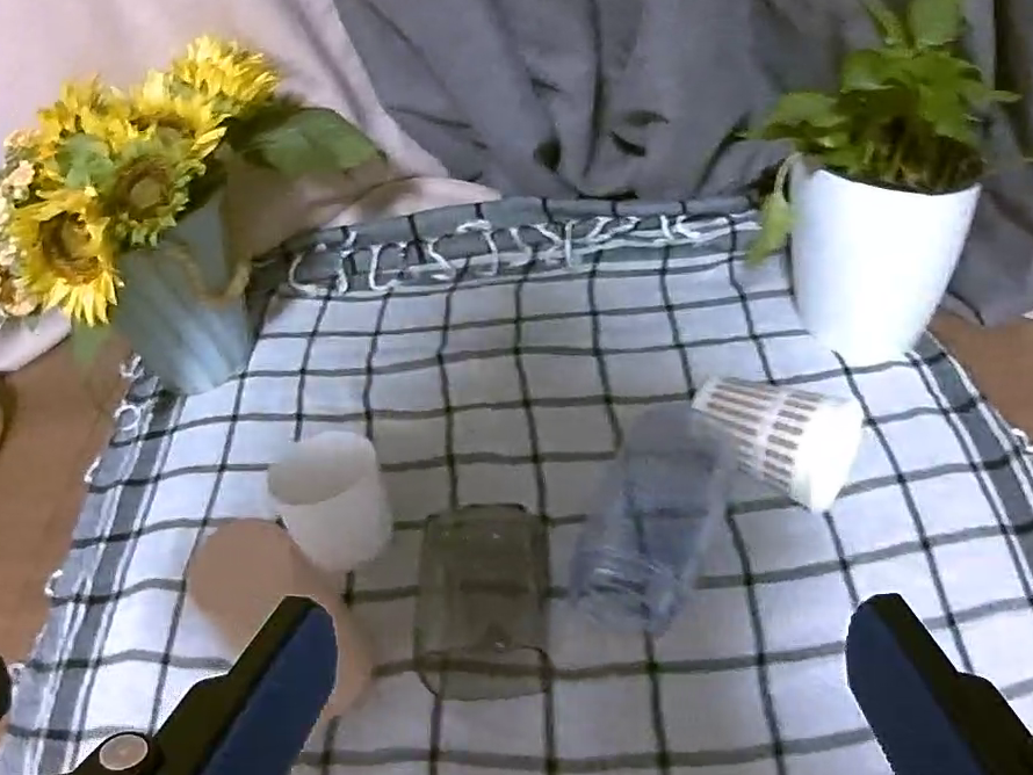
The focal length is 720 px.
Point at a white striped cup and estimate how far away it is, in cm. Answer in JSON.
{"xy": [784, 433], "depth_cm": 39.8}
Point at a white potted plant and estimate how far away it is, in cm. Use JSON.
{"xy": [882, 259], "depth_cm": 44.8}
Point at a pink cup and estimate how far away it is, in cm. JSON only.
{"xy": [255, 580], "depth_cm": 29.0}
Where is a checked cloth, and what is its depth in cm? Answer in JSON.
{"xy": [580, 772], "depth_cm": 31.9}
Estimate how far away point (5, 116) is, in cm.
42.7
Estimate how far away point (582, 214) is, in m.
0.63
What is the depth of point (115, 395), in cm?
56.3
